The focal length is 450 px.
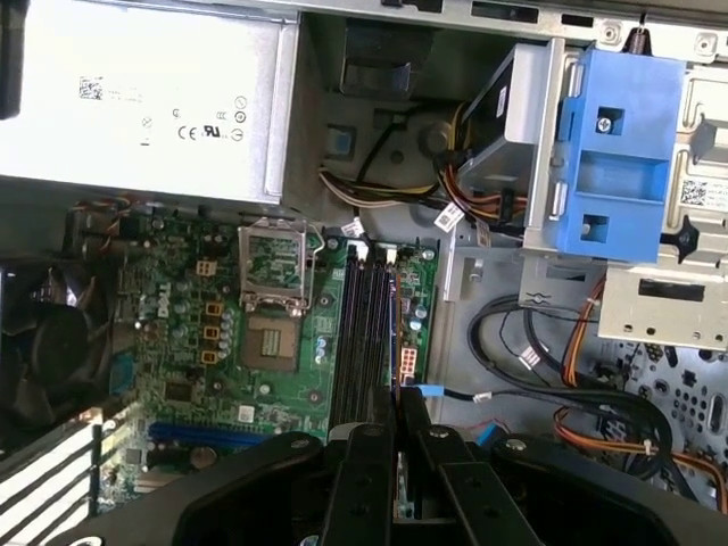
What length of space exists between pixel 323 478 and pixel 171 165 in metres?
0.15

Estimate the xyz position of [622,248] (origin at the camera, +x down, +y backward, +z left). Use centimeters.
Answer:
(-1.2, -18.3, -10.6)

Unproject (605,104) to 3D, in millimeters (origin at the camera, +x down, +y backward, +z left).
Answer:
(-70, -179, -97)

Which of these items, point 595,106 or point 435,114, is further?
point 435,114

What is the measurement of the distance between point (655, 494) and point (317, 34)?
0.22 metres

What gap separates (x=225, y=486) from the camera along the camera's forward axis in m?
0.09

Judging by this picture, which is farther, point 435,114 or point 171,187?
point 435,114

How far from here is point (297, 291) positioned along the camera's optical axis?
0.33 meters

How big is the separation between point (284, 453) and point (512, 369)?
290 mm

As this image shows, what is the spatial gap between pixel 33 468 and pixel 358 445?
28.0 centimetres

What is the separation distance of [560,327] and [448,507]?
30.1 cm

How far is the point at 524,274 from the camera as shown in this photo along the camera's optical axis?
29.6 centimetres

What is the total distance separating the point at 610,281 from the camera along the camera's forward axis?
193mm

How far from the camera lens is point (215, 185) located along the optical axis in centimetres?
19.3

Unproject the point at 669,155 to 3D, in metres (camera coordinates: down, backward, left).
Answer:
(-0.050, -0.180, -0.123)

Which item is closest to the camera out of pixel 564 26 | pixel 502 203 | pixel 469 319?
pixel 564 26

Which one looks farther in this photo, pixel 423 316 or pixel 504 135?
pixel 423 316

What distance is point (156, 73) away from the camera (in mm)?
190

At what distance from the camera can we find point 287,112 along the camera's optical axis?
0.19 meters

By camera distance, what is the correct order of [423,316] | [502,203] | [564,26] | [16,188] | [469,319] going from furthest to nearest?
[469,319] > [423,316] > [502,203] > [16,188] > [564,26]

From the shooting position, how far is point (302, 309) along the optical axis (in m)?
0.34

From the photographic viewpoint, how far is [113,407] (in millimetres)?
337
